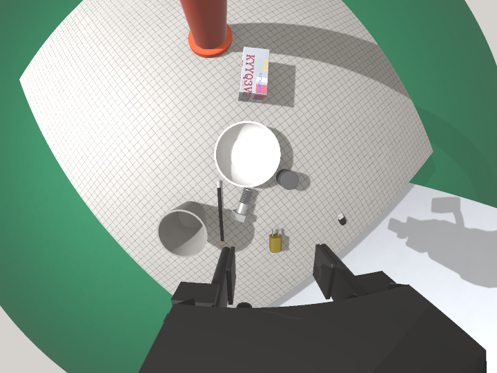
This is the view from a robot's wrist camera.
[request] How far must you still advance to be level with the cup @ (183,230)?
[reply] 282 mm.
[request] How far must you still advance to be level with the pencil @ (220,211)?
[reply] 301 mm.
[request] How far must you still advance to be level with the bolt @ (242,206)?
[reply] 285 mm.
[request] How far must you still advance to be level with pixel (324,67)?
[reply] 304 mm.
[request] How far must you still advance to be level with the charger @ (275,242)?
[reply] 296 mm.
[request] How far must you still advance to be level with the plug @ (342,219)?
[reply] 328 mm.
